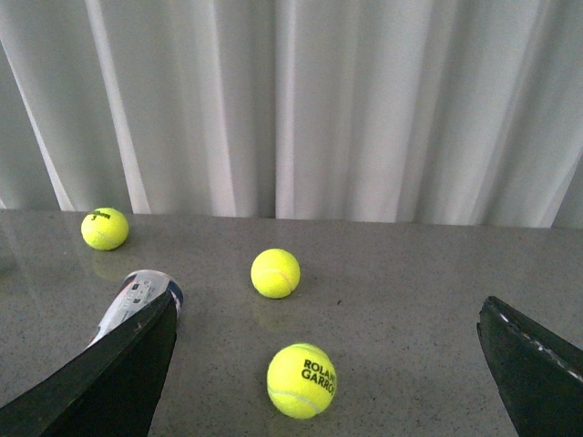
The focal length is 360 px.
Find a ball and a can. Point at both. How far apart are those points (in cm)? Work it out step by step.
Ball: pixel (302, 381), depth ≈ 33.0 cm
Can: pixel (142, 286), depth ≈ 41.5 cm
Gap across the image ≈ 19.6 cm
Depth gap = 41.5 - 33.0 = 8.5 cm
Total distance = √(gap across the image² + depth gap²) = √(19.6² + 8.5²) = 21.4 cm
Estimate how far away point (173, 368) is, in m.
0.403
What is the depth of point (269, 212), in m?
0.733
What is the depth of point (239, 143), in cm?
62.2
